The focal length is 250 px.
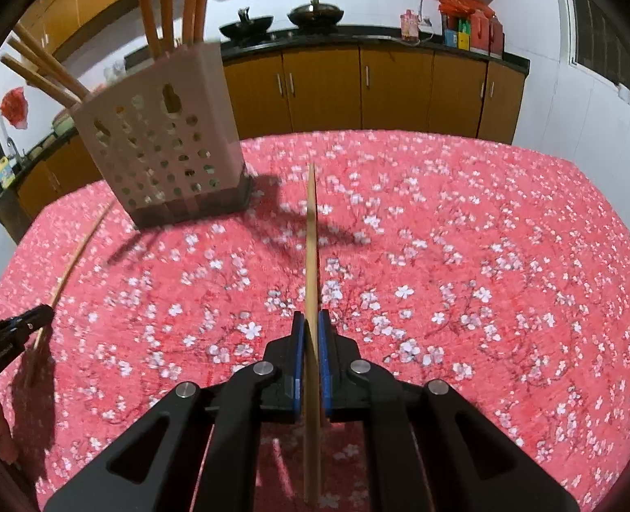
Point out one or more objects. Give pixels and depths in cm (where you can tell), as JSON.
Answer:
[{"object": "tiled wall", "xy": [557, 112]}, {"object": "holder", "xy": [161, 140], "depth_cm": 14.8}]

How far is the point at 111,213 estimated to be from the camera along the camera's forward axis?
24.0cm

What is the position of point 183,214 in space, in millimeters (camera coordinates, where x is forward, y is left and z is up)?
(204, 119, 38)

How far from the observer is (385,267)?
0.16 m

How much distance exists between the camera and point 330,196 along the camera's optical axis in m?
0.21

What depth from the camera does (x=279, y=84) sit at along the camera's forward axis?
102.9 centimetres

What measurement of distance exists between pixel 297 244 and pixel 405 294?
0.266ft

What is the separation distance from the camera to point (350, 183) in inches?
8.76

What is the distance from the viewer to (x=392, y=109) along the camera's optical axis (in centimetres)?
116.5

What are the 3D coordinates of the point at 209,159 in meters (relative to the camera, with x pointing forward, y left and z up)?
(0.170, 0.080, 0.073)

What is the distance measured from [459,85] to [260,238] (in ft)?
5.04

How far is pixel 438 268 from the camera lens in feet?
0.50

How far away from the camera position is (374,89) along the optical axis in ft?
3.52

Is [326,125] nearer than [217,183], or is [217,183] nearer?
[217,183]

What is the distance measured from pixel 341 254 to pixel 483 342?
10.8cm

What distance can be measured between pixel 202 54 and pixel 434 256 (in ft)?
0.67

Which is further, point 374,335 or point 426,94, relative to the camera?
point 426,94

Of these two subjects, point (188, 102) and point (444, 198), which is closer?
point (188, 102)
